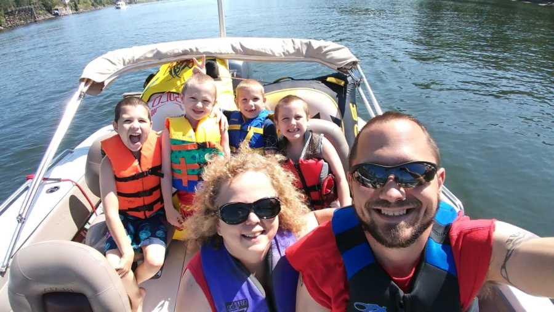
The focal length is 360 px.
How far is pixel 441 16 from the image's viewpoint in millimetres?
18156

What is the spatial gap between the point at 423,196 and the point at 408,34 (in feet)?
51.8

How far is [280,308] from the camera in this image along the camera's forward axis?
1495 millimetres

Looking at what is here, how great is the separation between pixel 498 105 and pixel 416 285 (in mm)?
8578

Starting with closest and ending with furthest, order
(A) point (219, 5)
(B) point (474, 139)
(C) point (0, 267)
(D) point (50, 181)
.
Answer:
(C) point (0, 267) → (D) point (50, 181) → (A) point (219, 5) → (B) point (474, 139)

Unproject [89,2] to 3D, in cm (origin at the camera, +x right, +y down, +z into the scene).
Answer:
(-2949, -2407, 5666)

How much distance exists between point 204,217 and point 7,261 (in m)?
1.32

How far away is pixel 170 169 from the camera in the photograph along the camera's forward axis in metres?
2.48

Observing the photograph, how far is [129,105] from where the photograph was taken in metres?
2.24

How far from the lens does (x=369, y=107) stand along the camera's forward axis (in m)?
3.21

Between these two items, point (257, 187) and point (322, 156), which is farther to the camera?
point (322, 156)

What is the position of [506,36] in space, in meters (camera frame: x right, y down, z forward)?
(8.98, -4.68, 14.06)

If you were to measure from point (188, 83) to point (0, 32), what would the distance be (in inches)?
1484

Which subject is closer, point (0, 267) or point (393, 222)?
point (393, 222)

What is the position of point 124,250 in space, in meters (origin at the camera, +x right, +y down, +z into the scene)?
(-0.91, 0.56, 2.13)

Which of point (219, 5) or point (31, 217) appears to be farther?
point (219, 5)

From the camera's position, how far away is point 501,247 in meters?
1.15

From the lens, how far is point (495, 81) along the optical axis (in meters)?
9.71

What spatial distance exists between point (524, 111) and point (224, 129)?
8031mm

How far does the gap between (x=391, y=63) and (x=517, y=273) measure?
37.0 feet

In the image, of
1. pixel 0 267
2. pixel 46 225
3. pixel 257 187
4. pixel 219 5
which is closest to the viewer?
pixel 257 187

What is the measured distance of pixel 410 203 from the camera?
1168mm

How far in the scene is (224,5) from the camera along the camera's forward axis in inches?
1313
